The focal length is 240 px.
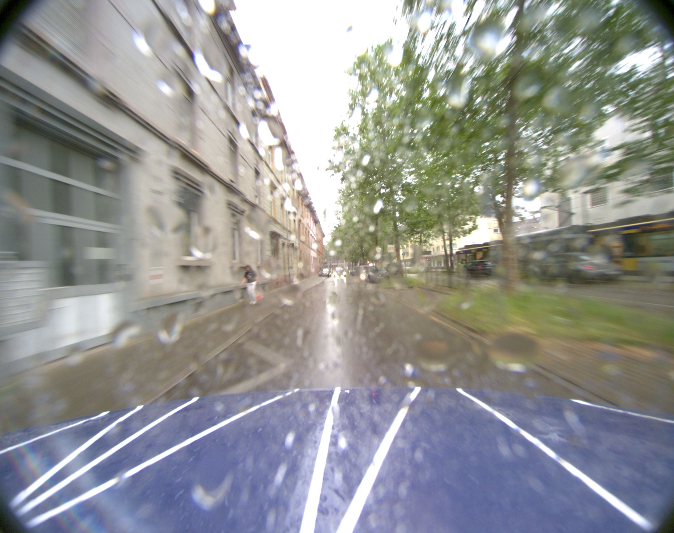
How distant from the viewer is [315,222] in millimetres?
47873

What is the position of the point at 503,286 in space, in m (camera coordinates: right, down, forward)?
(3.85, 0.41, 5.51)

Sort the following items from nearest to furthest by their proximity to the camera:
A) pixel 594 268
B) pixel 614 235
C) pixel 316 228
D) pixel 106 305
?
pixel 106 305 → pixel 594 268 → pixel 614 235 → pixel 316 228

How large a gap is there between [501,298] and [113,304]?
8.29 m

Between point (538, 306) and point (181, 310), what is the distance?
28.3 ft

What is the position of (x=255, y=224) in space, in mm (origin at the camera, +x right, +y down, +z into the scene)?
(-4363, -2337, 12408)

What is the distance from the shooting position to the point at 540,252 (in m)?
17.8

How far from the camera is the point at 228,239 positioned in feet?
30.5

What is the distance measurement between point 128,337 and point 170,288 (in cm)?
158

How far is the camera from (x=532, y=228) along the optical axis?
5394 cm

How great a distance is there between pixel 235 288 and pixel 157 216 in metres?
4.43

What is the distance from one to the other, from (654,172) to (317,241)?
44.1m

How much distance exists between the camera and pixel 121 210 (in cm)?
472

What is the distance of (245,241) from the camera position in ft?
36.3

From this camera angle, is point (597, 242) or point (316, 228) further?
point (316, 228)

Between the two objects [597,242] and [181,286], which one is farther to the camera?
[597,242]

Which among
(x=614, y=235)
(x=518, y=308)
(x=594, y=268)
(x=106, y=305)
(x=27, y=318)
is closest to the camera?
(x=27, y=318)

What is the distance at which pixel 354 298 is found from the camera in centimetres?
1174

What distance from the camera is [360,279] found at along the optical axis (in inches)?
1039

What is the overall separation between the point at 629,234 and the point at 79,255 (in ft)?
71.2

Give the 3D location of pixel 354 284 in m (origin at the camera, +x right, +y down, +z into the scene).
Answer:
(1.37, 1.30, 20.25)

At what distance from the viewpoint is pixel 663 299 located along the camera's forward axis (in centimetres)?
725

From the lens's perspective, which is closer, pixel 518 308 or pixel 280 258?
pixel 518 308
